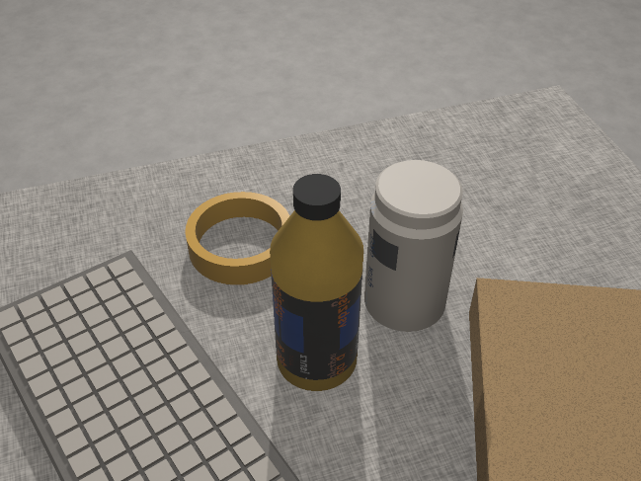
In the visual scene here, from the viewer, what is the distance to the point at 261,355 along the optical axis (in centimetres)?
60.2

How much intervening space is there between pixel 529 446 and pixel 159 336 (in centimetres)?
28.8

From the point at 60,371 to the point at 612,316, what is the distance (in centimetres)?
41.8

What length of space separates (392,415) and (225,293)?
179 mm

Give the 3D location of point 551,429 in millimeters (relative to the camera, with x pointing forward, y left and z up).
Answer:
(504, -155, -127)

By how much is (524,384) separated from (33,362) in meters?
0.362

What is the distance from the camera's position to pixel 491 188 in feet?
2.437

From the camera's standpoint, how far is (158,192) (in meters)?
0.737

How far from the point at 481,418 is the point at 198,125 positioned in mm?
1833

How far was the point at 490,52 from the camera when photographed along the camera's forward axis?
2533 mm

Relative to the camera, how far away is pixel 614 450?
492 mm

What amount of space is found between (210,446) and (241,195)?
251mm

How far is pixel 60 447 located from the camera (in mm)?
530

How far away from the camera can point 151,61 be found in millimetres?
2476

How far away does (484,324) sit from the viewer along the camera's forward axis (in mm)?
566

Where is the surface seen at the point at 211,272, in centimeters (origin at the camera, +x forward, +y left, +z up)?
(64.9, 9.2, -2.7)

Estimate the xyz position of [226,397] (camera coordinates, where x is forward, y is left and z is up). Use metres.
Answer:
(0.558, 0.069, -0.115)

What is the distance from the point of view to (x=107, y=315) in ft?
1.995
